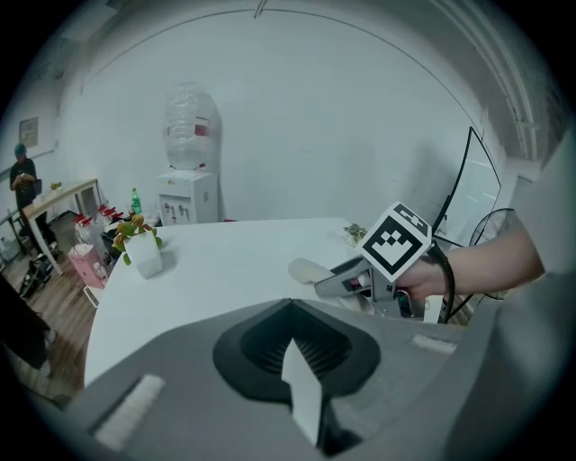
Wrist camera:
> How far from the camera would you say the spot at pixel (288, 188) is?
A) 2511 millimetres B) 891 millimetres C) 1495 millimetres D) 530 millimetres
B)
> What's the z-distance of the spot at pixel (338, 208) from the camera?
A) 459 millimetres B) 4035 millimetres C) 947 millimetres D) 1955 millimetres
C)
> From the camera, how far is the spot at pixel (372, 209)?
A) 941 millimetres B) 3849 millimetres C) 2407 millimetres D) 1505 millimetres
A)
